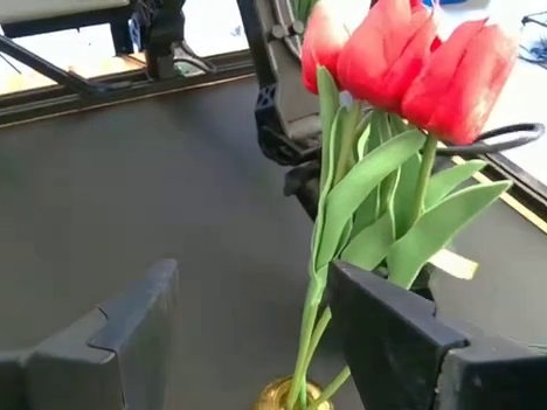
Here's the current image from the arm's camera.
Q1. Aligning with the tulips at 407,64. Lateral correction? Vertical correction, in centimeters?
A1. Right: 5.6 centimeters, up: 5.7 centimeters

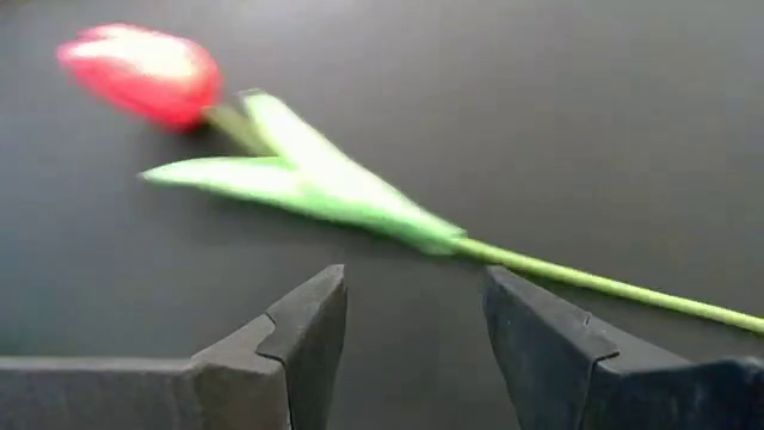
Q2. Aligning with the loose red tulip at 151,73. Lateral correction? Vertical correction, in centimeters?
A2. Left: 9.1 centimeters, up: 5.7 centimeters

